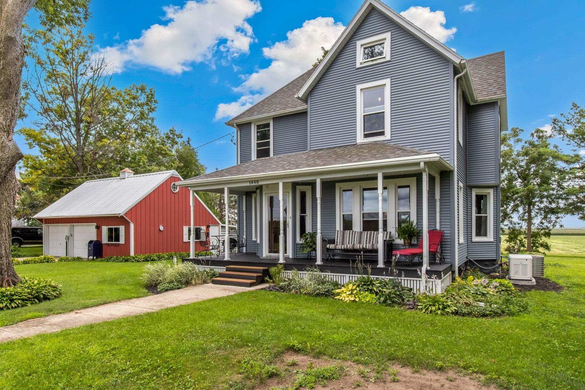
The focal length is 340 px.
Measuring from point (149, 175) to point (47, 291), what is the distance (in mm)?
13945

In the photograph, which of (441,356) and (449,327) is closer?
(441,356)

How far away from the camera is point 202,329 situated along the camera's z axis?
5.45 metres

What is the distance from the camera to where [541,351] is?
14.8 ft

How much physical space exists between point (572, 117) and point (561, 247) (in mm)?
10369

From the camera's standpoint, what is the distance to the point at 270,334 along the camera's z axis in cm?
516

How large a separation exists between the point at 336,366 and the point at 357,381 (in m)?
0.43

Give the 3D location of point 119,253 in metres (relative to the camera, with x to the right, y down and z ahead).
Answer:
(-9.23, 3.11, 18.19)

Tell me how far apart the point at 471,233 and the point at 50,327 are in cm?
1145

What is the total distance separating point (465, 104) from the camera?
11.2 meters

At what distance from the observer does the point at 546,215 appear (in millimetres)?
21125

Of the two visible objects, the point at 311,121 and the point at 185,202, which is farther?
the point at 185,202

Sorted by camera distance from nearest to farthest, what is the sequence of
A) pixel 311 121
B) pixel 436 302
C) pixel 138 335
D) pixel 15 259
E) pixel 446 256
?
pixel 138 335
pixel 436 302
pixel 446 256
pixel 311 121
pixel 15 259

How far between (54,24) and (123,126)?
13686 mm

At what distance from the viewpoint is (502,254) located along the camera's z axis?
1415 centimetres

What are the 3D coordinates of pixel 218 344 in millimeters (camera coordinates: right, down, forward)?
(-1026, 2082, 4742)

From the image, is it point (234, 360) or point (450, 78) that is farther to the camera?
point (450, 78)

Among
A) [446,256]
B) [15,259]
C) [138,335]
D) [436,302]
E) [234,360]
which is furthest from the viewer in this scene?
[15,259]

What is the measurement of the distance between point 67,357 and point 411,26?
10.7 meters

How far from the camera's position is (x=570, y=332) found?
5320 mm

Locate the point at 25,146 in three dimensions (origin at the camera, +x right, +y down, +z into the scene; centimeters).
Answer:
(-1963, -357, 2511)

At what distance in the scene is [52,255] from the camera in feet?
68.9

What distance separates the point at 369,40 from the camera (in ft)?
34.7
